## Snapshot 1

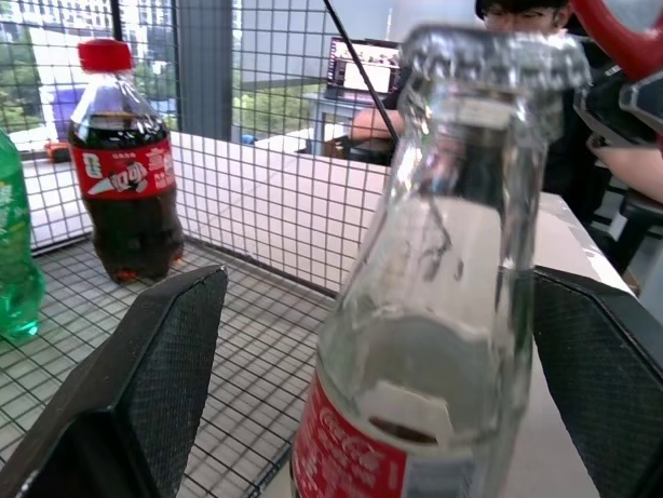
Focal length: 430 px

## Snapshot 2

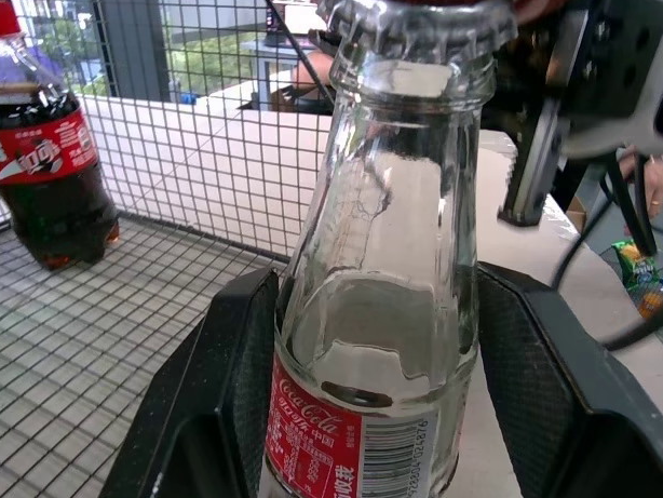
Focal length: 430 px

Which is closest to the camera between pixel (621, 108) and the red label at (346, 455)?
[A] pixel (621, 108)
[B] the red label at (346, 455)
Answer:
B
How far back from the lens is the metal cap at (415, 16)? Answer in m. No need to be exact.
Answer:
0.07 meters
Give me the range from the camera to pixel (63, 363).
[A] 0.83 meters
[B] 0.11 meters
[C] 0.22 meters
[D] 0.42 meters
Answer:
C
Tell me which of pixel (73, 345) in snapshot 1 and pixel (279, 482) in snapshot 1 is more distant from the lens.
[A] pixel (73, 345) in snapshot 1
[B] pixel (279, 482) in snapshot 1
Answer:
A
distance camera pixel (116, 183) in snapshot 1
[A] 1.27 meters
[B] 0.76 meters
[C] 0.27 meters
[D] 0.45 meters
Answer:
C
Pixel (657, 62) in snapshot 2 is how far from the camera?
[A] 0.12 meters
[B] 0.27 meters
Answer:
A
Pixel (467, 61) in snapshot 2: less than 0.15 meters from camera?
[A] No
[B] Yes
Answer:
B
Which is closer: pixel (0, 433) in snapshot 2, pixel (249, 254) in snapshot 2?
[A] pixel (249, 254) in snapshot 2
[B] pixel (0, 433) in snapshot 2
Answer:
B
